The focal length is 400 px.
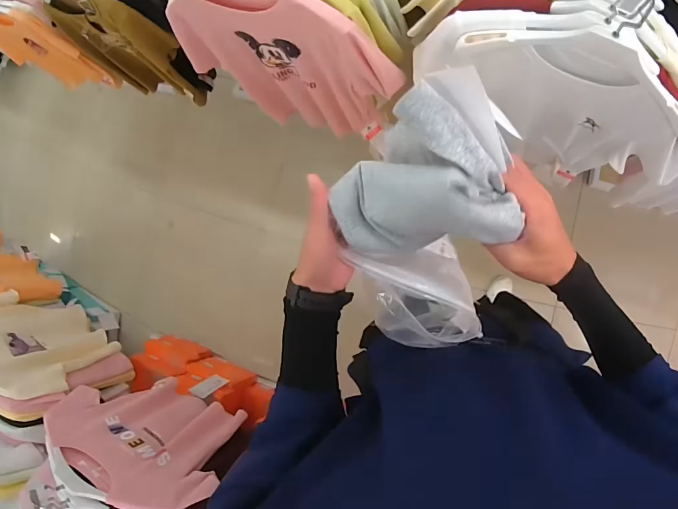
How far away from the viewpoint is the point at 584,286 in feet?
1.12

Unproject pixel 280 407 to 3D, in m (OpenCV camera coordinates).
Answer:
(-0.081, 0.185, 0.469)

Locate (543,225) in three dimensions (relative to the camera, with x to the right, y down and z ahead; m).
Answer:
(0.174, -0.024, 0.312)

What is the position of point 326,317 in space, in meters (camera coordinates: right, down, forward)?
(-0.015, 0.066, 0.422)

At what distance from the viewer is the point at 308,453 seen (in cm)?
34.4

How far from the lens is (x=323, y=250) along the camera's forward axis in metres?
0.38

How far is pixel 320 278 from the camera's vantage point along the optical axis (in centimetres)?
39.7

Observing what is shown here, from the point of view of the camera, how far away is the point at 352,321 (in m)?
0.78

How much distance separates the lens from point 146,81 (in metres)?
1.16

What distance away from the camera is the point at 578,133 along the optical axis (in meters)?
0.61

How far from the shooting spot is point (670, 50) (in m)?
0.36

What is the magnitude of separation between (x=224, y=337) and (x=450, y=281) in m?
1.75

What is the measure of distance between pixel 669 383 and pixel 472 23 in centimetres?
51.5

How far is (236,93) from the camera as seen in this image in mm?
1712

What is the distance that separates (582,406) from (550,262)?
0.455 feet
